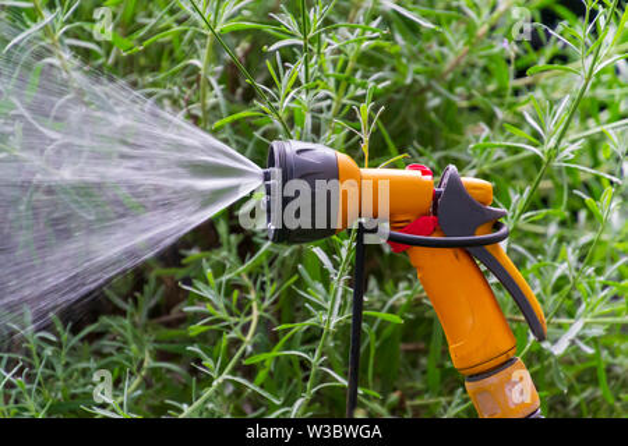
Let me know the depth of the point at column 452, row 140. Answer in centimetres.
Somewhere near 82.5 cm.
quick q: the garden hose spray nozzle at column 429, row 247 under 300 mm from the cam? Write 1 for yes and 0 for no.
0
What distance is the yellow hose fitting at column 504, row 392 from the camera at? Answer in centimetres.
It's about 58.2 cm away.
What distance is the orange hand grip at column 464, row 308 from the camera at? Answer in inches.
Its depth is about 22.7 in.
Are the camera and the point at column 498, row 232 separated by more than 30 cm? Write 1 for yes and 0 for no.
1
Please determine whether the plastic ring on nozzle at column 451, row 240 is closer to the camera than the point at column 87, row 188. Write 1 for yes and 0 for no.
1
